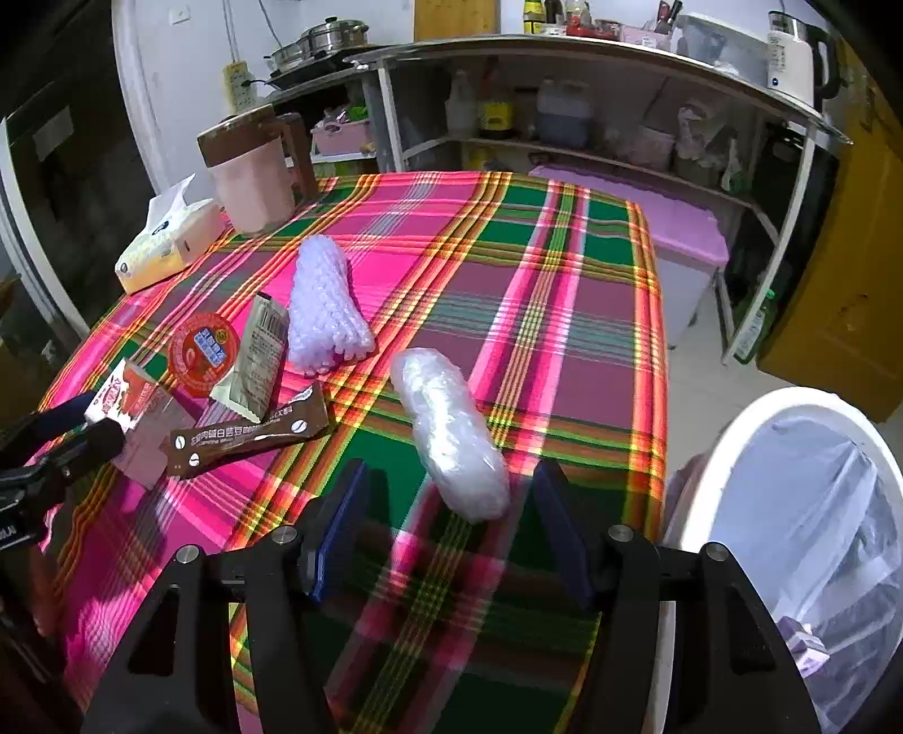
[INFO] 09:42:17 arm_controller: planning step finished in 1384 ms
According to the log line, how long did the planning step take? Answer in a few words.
1384 ms
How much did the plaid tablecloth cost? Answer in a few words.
Can't tell from the photo
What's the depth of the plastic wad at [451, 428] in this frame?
4.7 in.
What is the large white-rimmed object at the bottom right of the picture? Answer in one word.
Bin
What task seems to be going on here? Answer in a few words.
Clearing trash off a table
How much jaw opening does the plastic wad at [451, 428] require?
1.0 in.
